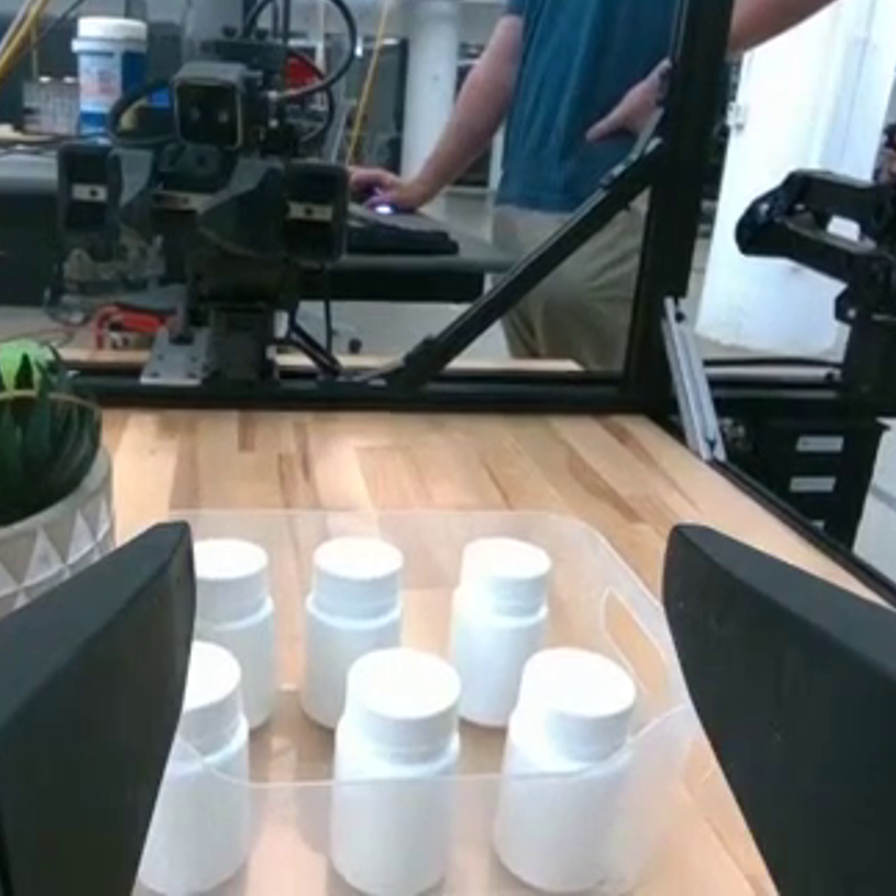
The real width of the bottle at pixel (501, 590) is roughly 0.039 metres.
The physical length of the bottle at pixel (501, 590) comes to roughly 0.080 metres.
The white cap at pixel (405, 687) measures 0.035 metres across.
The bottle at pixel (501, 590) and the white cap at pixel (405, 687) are 0.090 metres apart.
